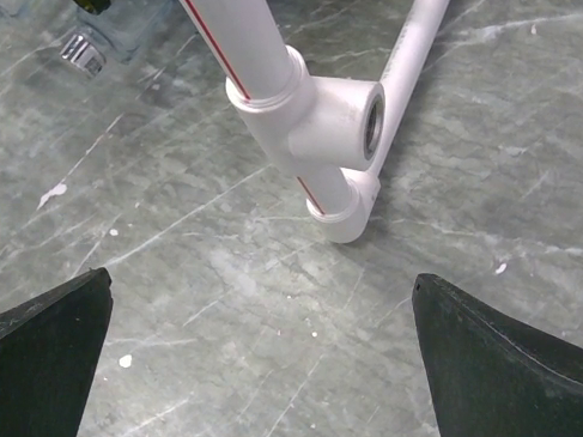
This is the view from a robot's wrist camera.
Input: Which of point (x=424, y=122) and point (x=454, y=305) is at the greater distance from the camera?
Output: point (x=424, y=122)
Input: For my depth test, please say which of point (x=165, y=289) and point (x=168, y=31) is the farther object.
Output: point (x=168, y=31)
Input: Now find how far point (x=578, y=341) is from point (x=454, y=305). Report lengths in inches.
Output: 9.0
Input: Based on this photo, what's the distance between point (x=581, y=375) and point (x=158, y=73)? Report lengths in inches.
Output: 18.2
Input: Is point (x=581, y=375) further away from the camera than point (x=578, y=341)? Answer yes or no.
Output: no
Input: At what distance from the camera does point (x=158, y=73) appear? Report lengths in inches.
Output: 18.8
Input: Any idea how far point (x=424, y=122) is from point (x=165, y=289)? Report lengths in inches.
Output: 8.9
